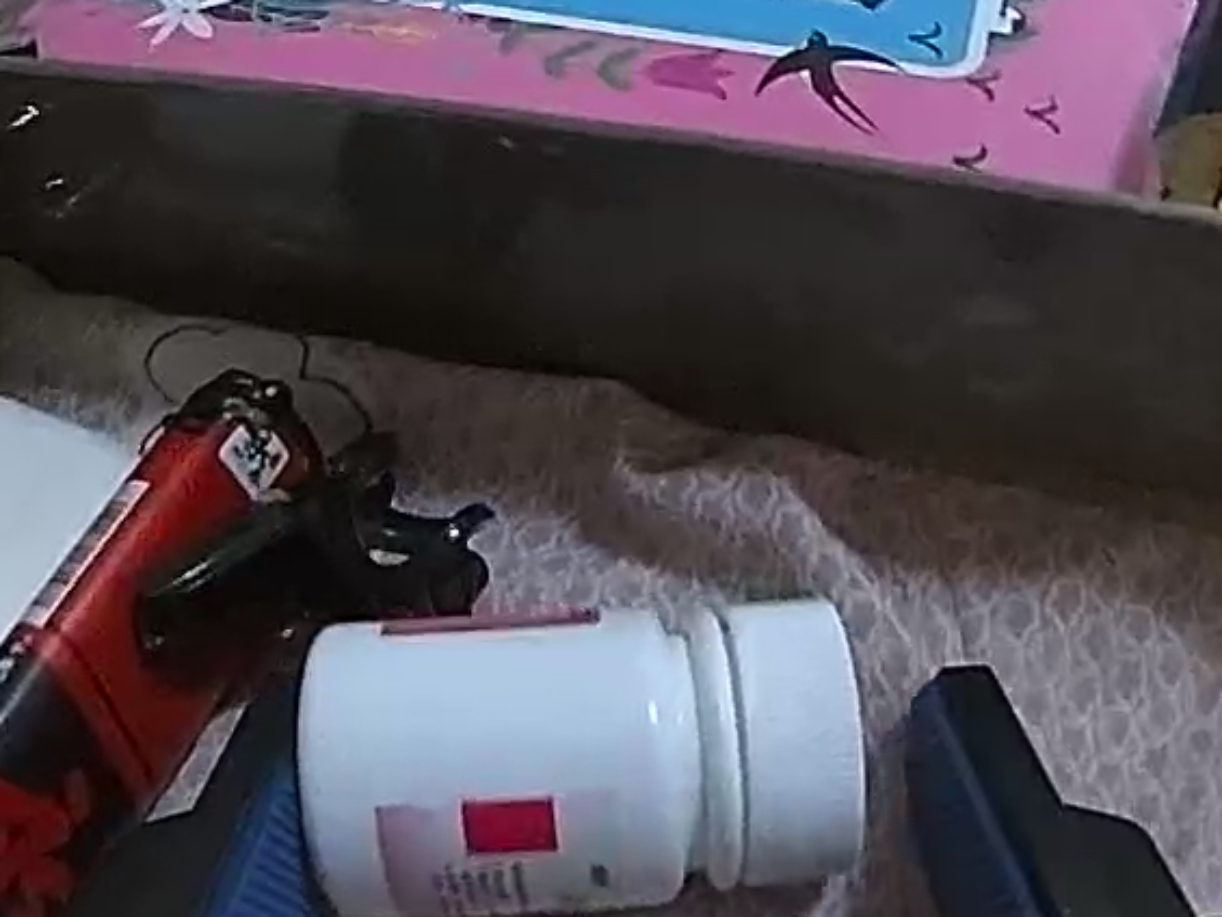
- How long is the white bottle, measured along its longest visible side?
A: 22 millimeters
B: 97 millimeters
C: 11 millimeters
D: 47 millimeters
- D
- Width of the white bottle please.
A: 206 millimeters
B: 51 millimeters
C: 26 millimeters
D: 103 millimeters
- C
